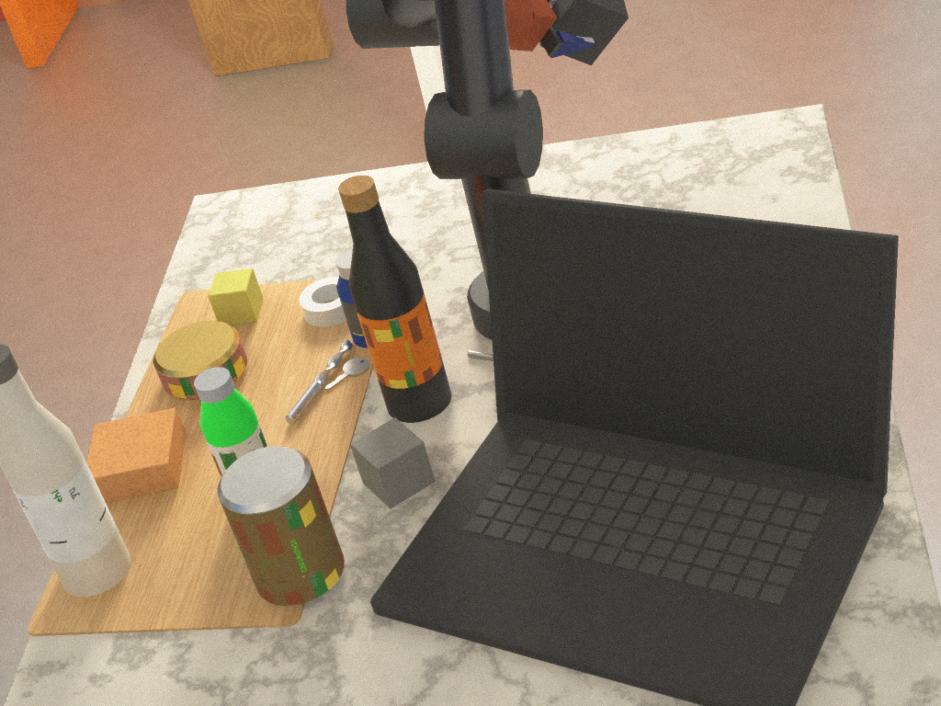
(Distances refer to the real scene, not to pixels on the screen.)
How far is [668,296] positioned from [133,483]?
1.640 ft

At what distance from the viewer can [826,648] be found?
42.90 inches

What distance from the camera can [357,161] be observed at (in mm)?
3648

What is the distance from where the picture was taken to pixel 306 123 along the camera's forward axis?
3.849 meters

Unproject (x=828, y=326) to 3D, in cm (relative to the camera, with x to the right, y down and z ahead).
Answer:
(26.4, -1.9, 114.7)

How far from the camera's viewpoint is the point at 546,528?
1.223 meters

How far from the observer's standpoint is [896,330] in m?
2.768

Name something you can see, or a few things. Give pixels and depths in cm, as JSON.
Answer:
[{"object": "block", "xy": [392, 462], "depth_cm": 127.5}, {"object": "key", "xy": [351, 370], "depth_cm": 145.0}]

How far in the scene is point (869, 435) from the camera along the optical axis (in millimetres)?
1164

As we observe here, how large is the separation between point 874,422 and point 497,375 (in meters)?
0.324

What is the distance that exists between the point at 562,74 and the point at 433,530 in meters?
2.668

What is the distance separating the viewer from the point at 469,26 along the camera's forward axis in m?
1.294

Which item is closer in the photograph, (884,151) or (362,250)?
(362,250)

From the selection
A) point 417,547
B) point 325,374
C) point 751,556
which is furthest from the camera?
point 325,374

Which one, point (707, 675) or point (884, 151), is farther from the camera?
point (884, 151)

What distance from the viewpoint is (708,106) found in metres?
3.517

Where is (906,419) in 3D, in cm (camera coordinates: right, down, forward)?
(72.3, 11.0, 258.3)

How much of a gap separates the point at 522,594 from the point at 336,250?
0.570 m
